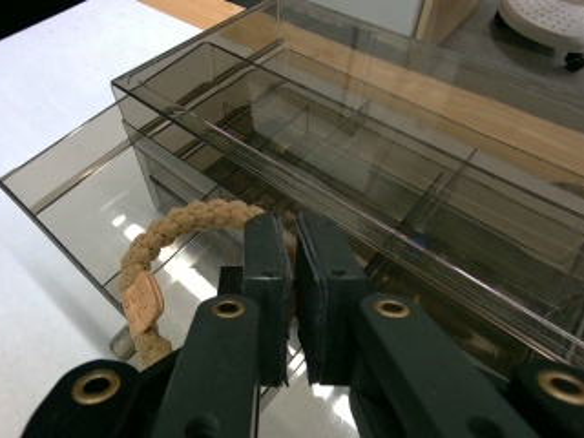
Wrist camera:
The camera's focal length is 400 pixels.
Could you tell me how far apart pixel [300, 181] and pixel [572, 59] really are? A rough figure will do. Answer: ~163 centimeters
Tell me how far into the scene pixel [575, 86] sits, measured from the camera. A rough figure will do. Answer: ~135 centimeters
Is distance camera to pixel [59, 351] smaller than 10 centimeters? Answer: no
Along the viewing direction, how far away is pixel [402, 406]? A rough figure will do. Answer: ~6 centimeters
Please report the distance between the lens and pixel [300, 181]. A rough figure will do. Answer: ~15 centimeters
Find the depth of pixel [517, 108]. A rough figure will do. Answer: ~21 centimeters
